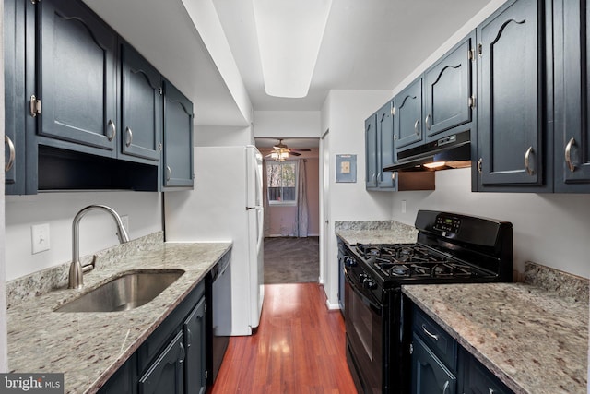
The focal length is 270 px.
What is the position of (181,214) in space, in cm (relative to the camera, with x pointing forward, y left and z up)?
(233, 100, -15)

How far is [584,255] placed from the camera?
1094 millimetres

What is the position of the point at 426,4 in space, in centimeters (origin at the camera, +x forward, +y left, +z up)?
(162, -80, 117)

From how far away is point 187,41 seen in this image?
1.33 m

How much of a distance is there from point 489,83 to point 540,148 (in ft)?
1.34

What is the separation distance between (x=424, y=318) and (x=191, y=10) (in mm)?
1709

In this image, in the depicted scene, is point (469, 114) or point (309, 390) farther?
point (309, 390)

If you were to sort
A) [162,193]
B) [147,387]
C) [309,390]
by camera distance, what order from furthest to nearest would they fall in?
[162,193], [309,390], [147,387]

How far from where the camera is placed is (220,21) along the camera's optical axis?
1765mm

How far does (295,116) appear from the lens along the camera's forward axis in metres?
3.76

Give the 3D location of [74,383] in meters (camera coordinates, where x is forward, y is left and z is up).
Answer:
(0.62, 0.52, -0.44)

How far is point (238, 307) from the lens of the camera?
2.44 metres

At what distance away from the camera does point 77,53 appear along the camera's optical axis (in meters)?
1.01

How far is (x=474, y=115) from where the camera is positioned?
1280 millimetres

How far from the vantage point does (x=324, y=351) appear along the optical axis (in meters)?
2.25

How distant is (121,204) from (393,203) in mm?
2584

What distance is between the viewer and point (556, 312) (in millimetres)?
998

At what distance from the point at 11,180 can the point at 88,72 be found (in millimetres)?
561

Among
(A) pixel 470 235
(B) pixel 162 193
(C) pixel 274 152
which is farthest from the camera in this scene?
(C) pixel 274 152

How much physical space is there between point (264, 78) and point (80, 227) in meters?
2.04

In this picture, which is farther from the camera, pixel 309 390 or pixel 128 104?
pixel 309 390

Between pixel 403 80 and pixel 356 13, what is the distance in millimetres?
1288

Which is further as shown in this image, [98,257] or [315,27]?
[315,27]
